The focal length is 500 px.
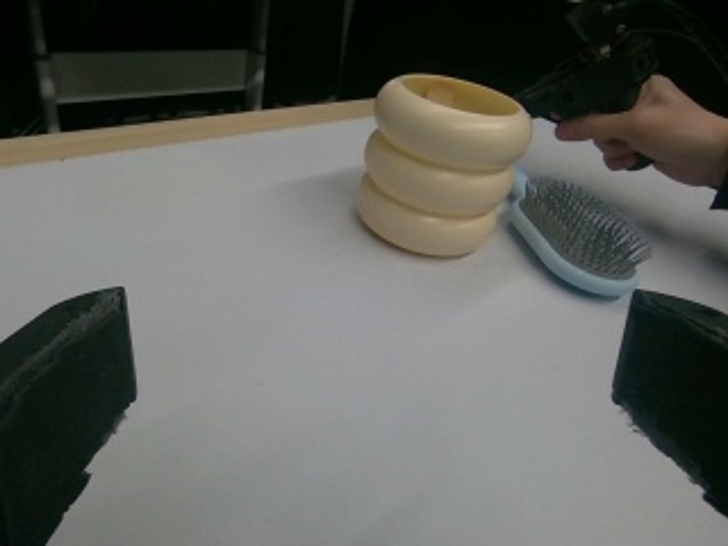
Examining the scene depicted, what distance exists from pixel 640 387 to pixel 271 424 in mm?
160

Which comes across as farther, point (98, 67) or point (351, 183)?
point (98, 67)

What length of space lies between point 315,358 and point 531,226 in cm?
20.9

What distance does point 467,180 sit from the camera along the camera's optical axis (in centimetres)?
30.8

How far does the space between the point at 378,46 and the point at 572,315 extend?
1494 millimetres

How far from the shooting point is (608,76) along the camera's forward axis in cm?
39.9

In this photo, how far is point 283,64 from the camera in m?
2.24

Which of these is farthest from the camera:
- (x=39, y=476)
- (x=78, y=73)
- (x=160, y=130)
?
(x=78, y=73)

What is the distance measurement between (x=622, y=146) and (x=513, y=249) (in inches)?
5.79

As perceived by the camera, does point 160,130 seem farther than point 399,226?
Yes

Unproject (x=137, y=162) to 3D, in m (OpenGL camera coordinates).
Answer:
(-0.174, 0.085, -0.368)

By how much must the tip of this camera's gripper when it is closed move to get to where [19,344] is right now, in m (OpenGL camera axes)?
(-0.047, -0.002, 0.052)

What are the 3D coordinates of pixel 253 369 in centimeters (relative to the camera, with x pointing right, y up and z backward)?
(-5.3, -4.6, -23.4)

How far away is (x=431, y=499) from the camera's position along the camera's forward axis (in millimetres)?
201

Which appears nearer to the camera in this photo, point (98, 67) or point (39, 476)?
point (39, 476)

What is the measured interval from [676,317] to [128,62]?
5.767 feet

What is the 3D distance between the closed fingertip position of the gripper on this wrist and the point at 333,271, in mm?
196

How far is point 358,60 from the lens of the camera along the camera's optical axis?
1647mm

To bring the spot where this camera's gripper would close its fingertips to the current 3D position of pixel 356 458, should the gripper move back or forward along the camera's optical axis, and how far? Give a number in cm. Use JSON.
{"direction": "forward", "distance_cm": 9.4}

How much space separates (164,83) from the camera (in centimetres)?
162.0

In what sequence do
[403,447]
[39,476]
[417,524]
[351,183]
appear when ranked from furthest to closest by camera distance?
[351,183]
[403,447]
[417,524]
[39,476]

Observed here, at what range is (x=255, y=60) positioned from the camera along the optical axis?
1764 mm

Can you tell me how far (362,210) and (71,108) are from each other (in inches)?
60.74

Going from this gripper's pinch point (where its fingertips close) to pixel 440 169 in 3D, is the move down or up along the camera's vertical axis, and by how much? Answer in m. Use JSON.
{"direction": "up", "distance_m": 0.071}

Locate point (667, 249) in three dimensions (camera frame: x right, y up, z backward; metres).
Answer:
(0.259, 0.021, -0.439)

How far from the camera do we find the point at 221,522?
6.88 inches

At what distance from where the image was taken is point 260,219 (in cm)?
34.0
